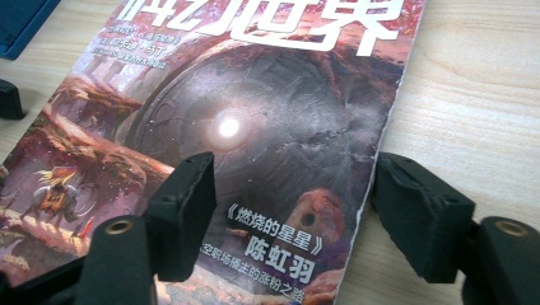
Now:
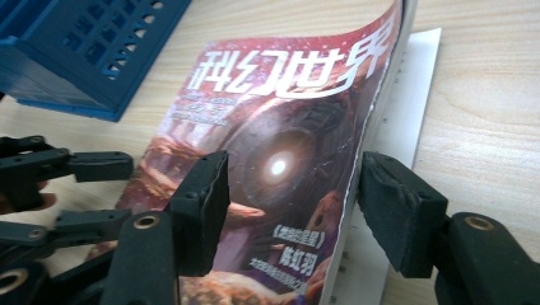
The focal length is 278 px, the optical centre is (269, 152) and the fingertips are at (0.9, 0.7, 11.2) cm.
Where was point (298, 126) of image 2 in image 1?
[256, 79]
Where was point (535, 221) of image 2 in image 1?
[509, 189]
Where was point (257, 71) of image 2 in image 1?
[210, 6]
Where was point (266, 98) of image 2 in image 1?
[218, 39]
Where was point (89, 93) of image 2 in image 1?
out of view
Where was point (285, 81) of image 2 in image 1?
[243, 21]
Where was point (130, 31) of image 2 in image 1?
out of view
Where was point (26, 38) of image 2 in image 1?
out of view
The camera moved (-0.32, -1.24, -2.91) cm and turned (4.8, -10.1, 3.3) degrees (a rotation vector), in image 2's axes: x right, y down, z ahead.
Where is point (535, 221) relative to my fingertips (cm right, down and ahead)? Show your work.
Same point in image 1: (509, 189)
Lens distortion: small
With the camera's turn undone = (509, 189) rotated by (-4.8, 10.1, -3.3) degrees = (619, 204)
Shift in x = 619 - 535 = 84 px
Pixels from centre = 619 - 269 = 350 px
Depth = (focal length × move right - pixels from centre × move ahead) / shift = (278 × (-0.32) - 350 × (-2.91)) / 84 = (-88.96 - (-1018.5)) / 84 = 929.54 / 84 = 11.1 cm
Right of the camera = (x - centre x) × depth / focal length = (535 - 269) × 11.1 / 278 = 10.6 cm
Down from the camera = (y - centre y) × depth / focal length = (221 - 152) × 11.1 / 278 = 2.8 cm
Offset = (right, down, depth) - fingertips = (10.6, 2.8, 11.1) - (0.9, 0.7, 11.2) = (9.7, 2.1, -0.1) cm
Between the fingers? no
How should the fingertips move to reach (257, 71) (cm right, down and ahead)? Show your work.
Same point in image 1: (210, 6)
Lens distortion: small
With the camera's turn undone = (210, 6) rotated by (-4.8, 10.1, -3.3) degrees = (254, 39)
Shift in y = 39 - 71 = -32 px
Pixels from centre = 39 - 152 = -113 px
Depth = (focal length × move down - pixels from centre × move ahead) / shift = (278 × (-1.24) - (-113) × (-2.91)) / (-32) = (-344.72 - 328.83) / (-32) = -673.55 / (-32) = 21.0 cm
Right of the camera = (x - centre x) × depth / focal length = (257 - 269) × 21.0 / 278 = -0.9 cm
Down from the camera = (y - centre y) × depth / focal length = (71 - 152) × 21.0 / 278 = -6.1 cm
Offset = (right, down, depth) - fingertips = (-0.9, -6.1, 21.0) - (0.9, 0.7, 11.2) = (-1.8, -6.8, 9.8) cm
Between the fingers? no
